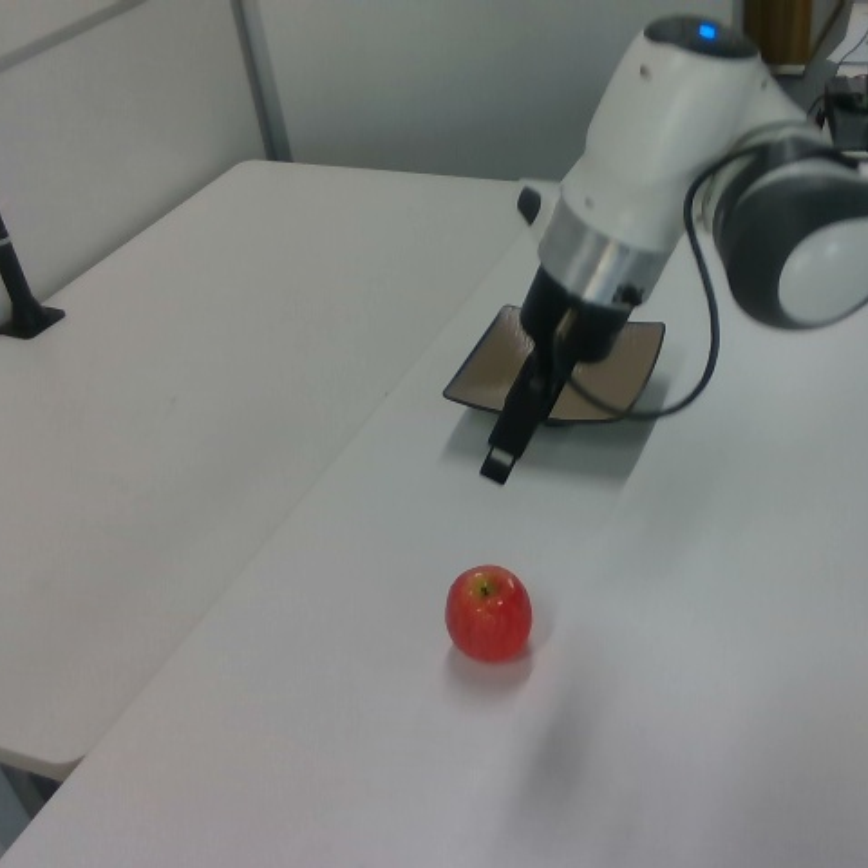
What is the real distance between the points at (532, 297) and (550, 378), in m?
0.06
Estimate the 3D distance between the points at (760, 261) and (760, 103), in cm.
11.2
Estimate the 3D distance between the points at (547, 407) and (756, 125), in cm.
24.5
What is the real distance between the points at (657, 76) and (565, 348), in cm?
19.9
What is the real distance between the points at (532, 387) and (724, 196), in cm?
18.2
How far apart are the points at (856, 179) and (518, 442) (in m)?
0.29
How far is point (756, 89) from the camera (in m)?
0.69
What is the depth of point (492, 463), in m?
0.82
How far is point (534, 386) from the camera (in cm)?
76.7
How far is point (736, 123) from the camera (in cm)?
69.3
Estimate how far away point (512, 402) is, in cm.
77.3
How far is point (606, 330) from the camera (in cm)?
77.5
